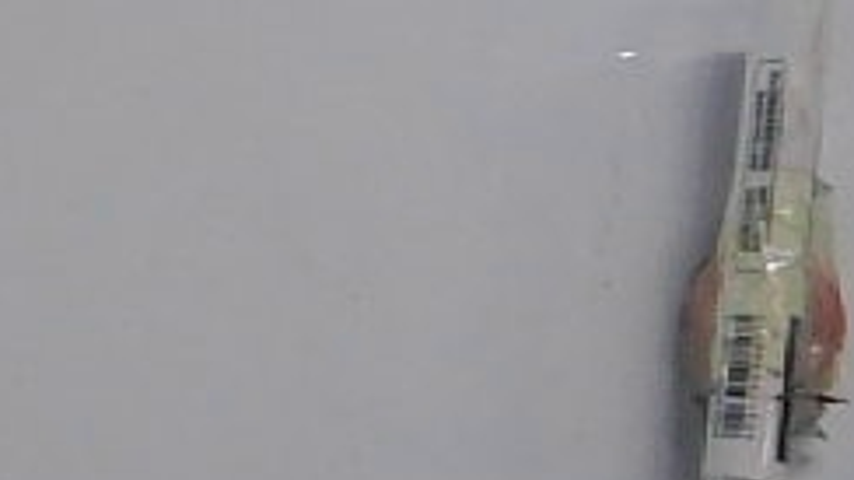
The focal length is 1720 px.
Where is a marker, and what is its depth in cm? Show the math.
Pixel: (761, 303)
Edges: (698, 283), (834, 283)
Size in pixels = 834 - 698 = 136 px
True size ~ 2.5 cm
Depth = focal length * true size / size in pixels = 1720 * 2.5 / 136 = 31.6 cm
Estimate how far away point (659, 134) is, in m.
0.361
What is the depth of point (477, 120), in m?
0.362
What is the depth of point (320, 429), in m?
0.340
